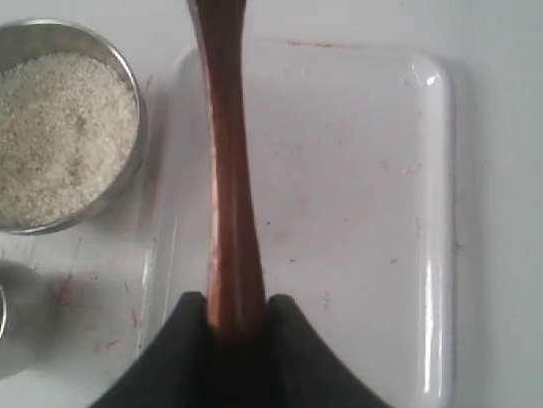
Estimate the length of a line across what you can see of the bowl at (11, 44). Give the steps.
Physical size ≈ 14.6 cm
Edge pixels: (32, 20), (32, 233)
Size in pixels = 233 - 20 = 213 px
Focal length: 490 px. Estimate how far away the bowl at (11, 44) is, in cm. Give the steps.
Depth = focal length × physical size / size in pixels = 490 × 14.6 / 213 = 33.6 cm
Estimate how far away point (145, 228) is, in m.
0.354
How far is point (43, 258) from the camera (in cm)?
35.5
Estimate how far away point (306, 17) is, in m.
0.398
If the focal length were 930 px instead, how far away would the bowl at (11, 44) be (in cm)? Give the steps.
Depth = focal length × physical size / size in pixels = 930 × 14.6 / 213 = 63.7 cm
